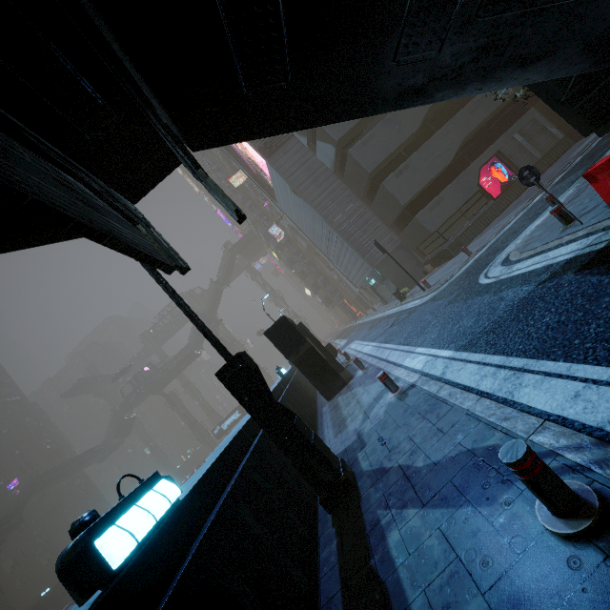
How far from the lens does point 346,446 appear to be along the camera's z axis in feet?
22.9

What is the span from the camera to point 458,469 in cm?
362

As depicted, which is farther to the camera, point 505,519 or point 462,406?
point 462,406

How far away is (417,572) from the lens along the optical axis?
2918 mm

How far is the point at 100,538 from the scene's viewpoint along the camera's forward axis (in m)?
2.34

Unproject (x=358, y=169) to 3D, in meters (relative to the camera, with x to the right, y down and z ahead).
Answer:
(3.56, -8.99, 20.19)

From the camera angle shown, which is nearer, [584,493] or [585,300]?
[584,493]

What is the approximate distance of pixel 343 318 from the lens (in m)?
75.1

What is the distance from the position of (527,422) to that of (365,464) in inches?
119

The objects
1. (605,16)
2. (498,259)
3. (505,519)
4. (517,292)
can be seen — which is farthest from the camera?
(498,259)

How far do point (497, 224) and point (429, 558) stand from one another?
17.8m

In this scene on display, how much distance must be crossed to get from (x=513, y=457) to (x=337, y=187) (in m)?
23.6

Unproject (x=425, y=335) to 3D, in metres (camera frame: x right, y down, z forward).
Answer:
(3.76, 0.96, 9.50)

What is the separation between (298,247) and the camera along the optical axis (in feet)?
168

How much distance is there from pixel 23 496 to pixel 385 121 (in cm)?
6301

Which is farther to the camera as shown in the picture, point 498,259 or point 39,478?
point 39,478

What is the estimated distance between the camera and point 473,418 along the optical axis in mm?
4211

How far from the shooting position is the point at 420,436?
4895 millimetres

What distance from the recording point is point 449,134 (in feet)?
63.8

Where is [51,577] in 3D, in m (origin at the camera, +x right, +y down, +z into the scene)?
(-39.10, 42.04, 47.12)

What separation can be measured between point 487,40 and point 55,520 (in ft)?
251

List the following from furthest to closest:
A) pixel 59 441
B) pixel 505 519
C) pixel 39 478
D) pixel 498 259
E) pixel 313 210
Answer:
pixel 59 441 → pixel 39 478 → pixel 313 210 → pixel 498 259 → pixel 505 519

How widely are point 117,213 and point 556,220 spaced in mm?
10815
